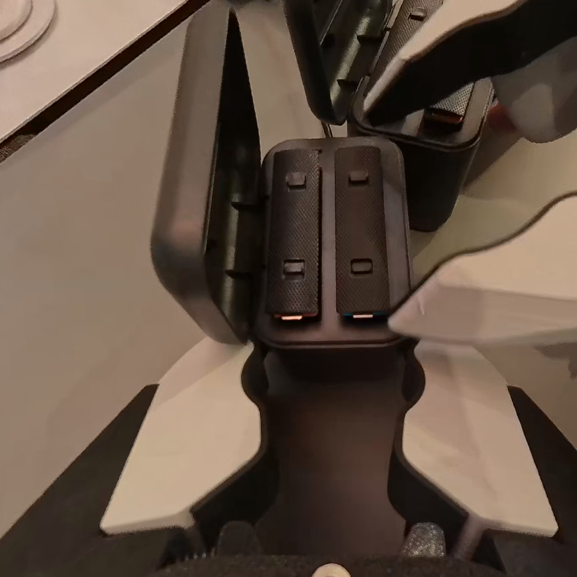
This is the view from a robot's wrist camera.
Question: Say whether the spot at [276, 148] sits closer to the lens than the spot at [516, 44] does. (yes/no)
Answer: No.

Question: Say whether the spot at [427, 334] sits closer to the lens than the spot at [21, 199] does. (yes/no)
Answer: Yes.

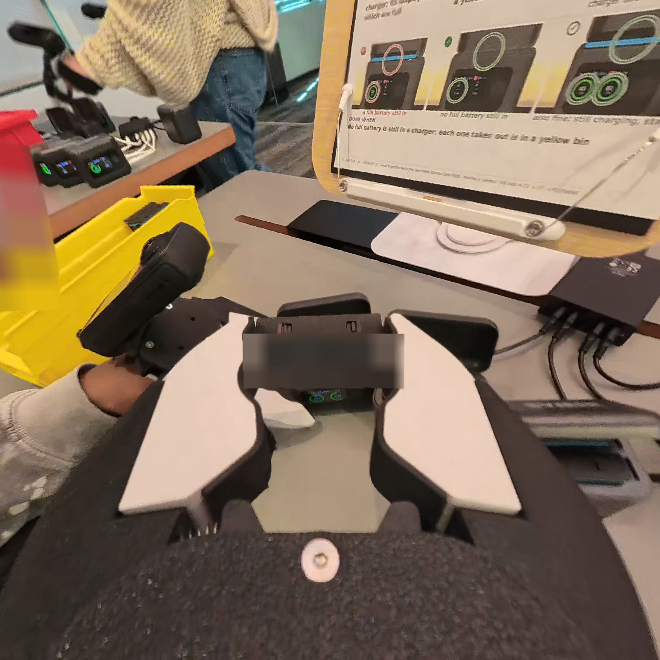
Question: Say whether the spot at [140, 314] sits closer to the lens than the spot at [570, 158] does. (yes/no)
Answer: Yes.

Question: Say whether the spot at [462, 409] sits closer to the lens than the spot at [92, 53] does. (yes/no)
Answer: Yes.

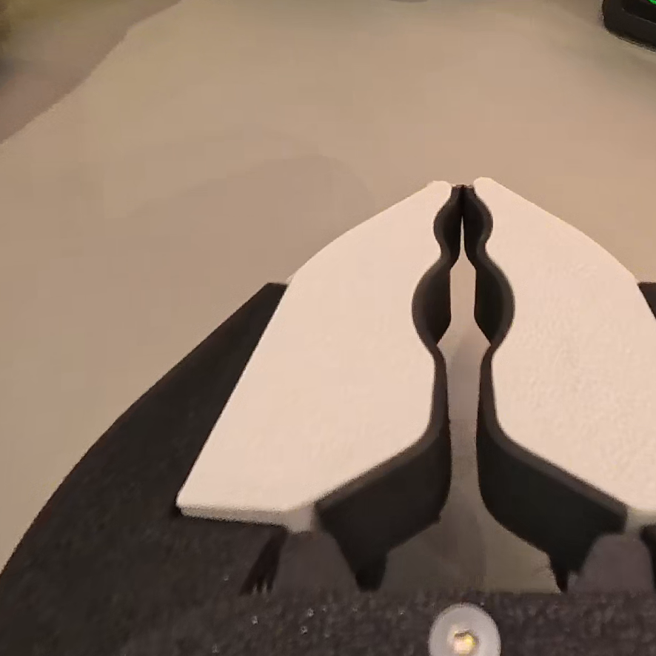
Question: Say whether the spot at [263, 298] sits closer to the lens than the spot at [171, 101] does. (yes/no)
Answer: Yes.

